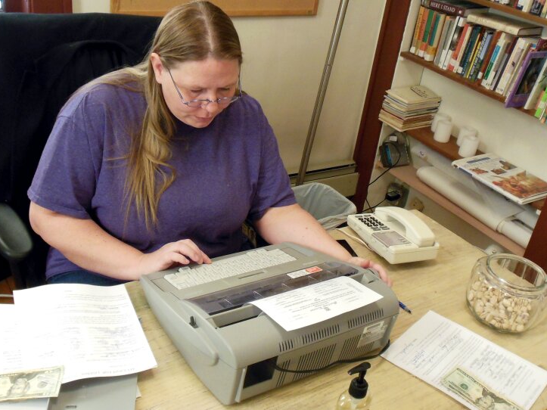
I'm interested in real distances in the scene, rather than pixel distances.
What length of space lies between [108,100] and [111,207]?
24cm

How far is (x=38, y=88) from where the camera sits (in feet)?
4.43

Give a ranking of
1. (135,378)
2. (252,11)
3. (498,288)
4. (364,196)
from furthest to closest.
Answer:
(364,196)
(252,11)
(498,288)
(135,378)

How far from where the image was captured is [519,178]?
2.26 metres

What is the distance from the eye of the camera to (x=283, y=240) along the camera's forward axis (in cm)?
145

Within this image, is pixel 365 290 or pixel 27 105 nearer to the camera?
pixel 365 290

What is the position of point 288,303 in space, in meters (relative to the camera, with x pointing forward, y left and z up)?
(1.00, -0.03, -0.17)

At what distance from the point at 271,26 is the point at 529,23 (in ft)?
3.27

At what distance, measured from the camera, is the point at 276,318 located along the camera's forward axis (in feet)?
3.12

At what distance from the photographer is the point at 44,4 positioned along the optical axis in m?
1.83

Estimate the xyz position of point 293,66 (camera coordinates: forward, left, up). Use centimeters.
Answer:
(256, -9, 61)

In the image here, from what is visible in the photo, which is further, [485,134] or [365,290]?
[485,134]

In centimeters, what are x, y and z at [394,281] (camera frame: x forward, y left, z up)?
(137, -29, -18)

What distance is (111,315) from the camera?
107cm

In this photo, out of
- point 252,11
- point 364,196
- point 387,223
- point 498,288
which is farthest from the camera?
point 364,196

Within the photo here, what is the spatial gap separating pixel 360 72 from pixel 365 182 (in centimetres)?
57

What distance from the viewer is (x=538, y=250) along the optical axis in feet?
7.05

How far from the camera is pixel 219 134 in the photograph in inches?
54.4

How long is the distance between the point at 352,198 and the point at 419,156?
17.4 inches

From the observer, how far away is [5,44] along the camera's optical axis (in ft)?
4.19

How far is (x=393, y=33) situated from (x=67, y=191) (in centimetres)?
190

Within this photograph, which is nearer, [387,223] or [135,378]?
[135,378]

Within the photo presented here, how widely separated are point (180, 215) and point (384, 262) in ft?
1.69
